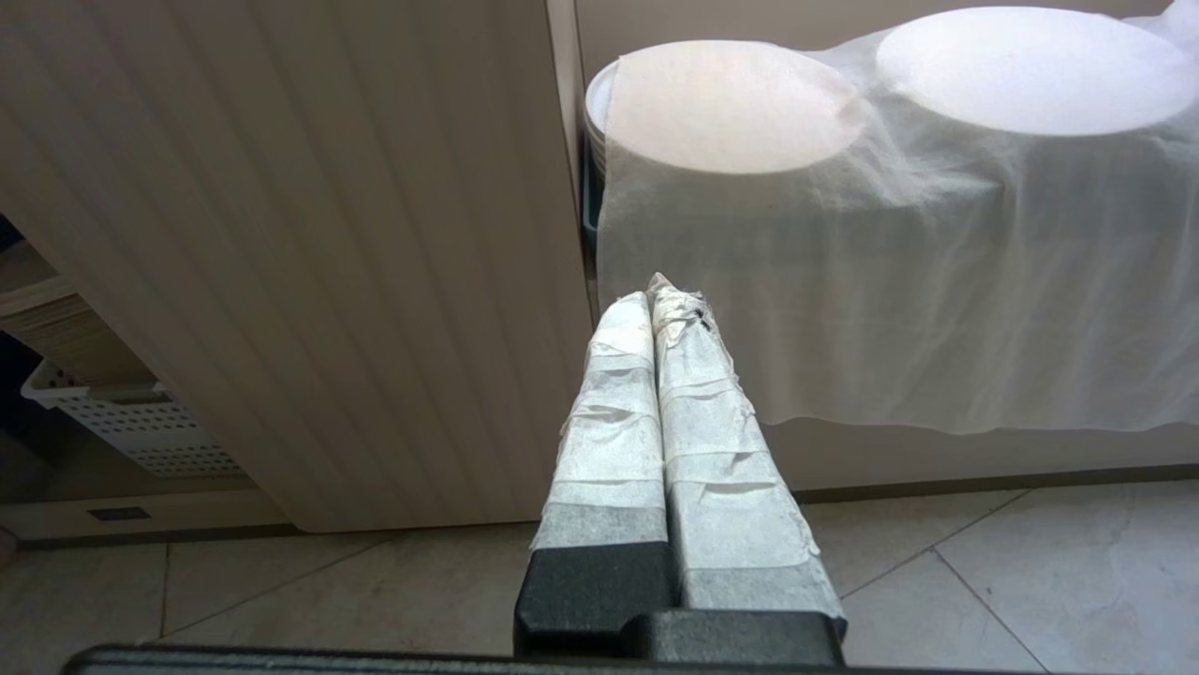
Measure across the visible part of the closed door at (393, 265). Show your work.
Actual size ≈ 39.8 cm
Edges: (53, 265), (581, 265)
Size in pixels = 581 − 53 = 528 px
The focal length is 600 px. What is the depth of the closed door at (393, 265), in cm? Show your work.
Depth = focal length × actual size / size in pixels = 600 × 39.8 / 528 = 45.2 cm
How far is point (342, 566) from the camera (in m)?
0.767
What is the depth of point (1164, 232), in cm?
45.1
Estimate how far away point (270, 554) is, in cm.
79.3
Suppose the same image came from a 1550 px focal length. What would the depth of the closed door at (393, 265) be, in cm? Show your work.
Depth = focal length × actual size / size in pixels = 1550 × 39.8 / 528 = 116.8 cm
